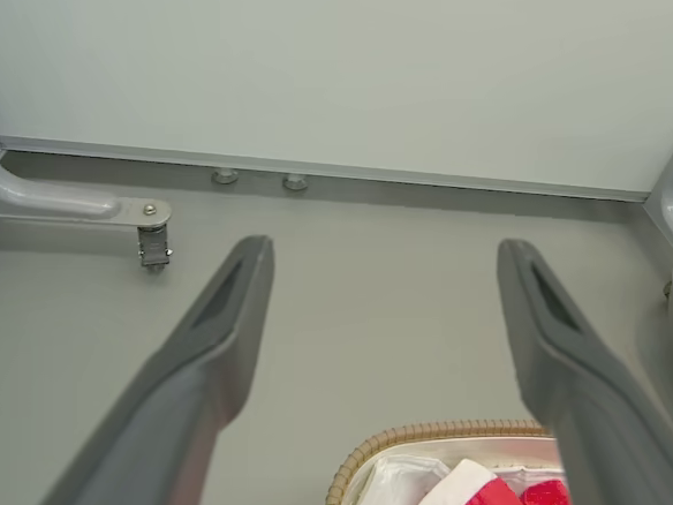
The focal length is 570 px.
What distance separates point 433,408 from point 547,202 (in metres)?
0.500

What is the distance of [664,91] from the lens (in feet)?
2.473

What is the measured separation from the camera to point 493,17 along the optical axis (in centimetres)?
68.7

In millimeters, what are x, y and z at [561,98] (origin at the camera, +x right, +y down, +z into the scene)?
(311, -213, 760)

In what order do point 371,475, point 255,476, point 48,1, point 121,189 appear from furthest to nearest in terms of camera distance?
point 121,189 → point 48,1 → point 255,476 → point 371,475

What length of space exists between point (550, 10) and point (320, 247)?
0.428 meters

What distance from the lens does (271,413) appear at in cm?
60.7

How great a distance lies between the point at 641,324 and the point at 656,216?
7.61 inches

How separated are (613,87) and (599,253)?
0.264 m

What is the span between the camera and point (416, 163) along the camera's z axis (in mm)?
823

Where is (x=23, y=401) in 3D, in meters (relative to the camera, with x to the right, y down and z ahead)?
(-0.321, 0.154, 0.586)

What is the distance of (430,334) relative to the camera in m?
0.713

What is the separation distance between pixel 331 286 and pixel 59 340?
0.331 metres

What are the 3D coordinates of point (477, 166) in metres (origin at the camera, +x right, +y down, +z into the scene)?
(0.211, -0.128, 0.828)

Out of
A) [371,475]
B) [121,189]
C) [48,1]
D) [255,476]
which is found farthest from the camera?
[121,189]

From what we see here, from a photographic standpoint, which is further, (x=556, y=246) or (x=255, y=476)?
(x=556, y=246)

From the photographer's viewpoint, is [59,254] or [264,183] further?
[264,183]

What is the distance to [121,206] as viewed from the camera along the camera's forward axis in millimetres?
716

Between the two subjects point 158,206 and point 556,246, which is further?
point 556,246

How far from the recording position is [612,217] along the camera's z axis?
37.58 inches

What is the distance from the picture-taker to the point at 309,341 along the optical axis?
68.5cm

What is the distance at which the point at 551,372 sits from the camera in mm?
87

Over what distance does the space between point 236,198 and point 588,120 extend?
529mm
